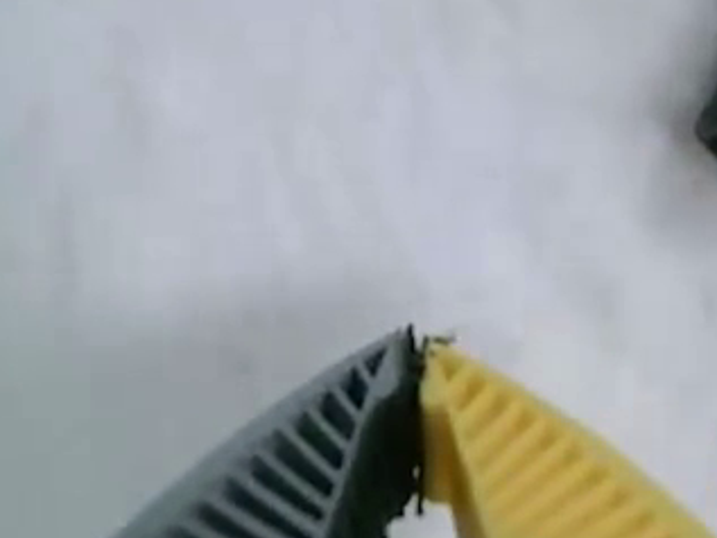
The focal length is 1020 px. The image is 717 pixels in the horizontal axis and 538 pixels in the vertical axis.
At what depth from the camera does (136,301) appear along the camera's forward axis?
0.152 m

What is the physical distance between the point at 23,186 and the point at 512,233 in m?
0.071

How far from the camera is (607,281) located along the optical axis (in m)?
0.141

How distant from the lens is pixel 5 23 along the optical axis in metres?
0.159

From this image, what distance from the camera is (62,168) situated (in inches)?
6.11

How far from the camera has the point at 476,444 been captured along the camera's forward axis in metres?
0.108

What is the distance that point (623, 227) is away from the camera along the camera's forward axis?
14.1 centimetres

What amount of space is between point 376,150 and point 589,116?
0.102ft

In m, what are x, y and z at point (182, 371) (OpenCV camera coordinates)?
(-0.024, 0.014, 0.150)

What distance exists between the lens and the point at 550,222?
0.143m

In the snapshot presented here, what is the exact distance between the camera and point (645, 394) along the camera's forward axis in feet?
0.456

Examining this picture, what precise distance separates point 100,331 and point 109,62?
39 mm

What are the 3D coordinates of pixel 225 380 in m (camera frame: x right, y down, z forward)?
(-0.018, 0.016, 0.149)

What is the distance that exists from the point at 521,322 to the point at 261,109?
1.93 inches

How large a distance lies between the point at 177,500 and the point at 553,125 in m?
0.075

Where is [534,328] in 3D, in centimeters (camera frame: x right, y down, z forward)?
(2.5, 0.8, 14.2)

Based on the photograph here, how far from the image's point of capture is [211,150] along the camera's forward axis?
15.2 cm

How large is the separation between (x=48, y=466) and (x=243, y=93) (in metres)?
0.059
